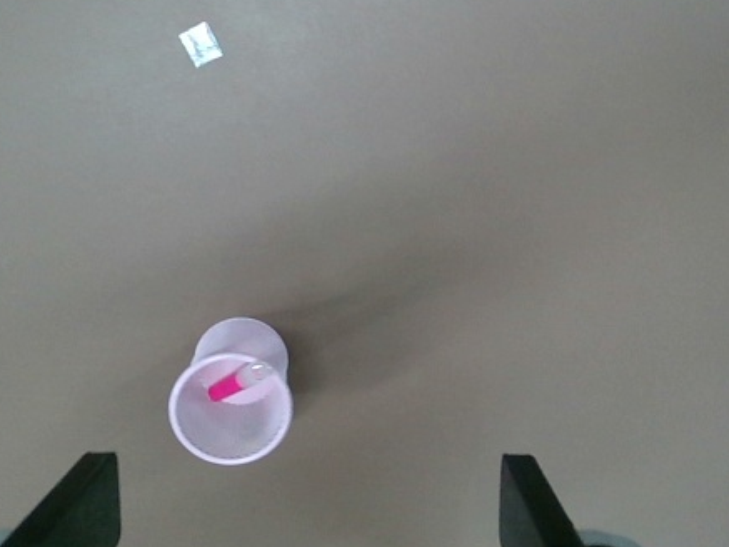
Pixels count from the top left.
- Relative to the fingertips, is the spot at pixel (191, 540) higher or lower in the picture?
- lower
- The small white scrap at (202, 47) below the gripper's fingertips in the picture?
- no
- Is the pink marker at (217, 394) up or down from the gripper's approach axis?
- down
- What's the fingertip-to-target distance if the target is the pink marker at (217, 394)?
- 42.0cm
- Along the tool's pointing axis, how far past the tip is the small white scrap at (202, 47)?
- 38.1cm
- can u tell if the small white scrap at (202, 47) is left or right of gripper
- left
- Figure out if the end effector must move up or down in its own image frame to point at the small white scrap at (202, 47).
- up
